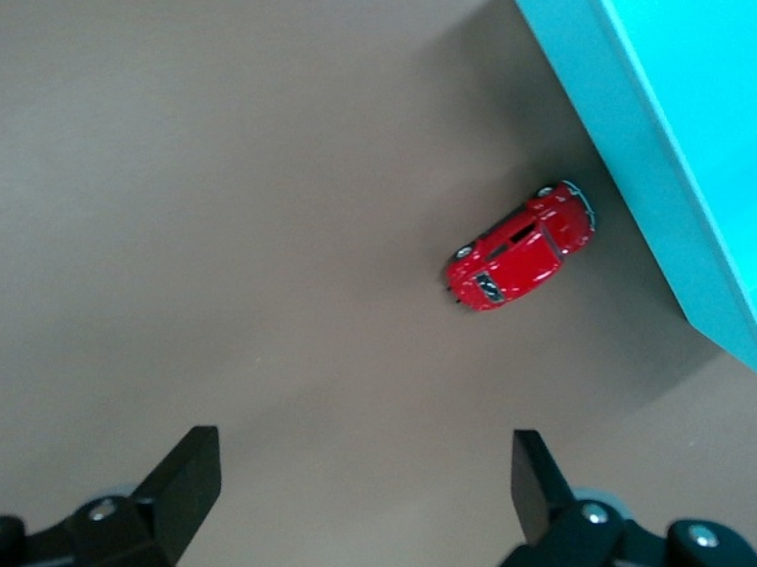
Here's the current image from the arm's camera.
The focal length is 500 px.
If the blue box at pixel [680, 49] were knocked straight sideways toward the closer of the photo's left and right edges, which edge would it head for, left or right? right
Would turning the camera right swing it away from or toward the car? toward
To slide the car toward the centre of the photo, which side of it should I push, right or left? right
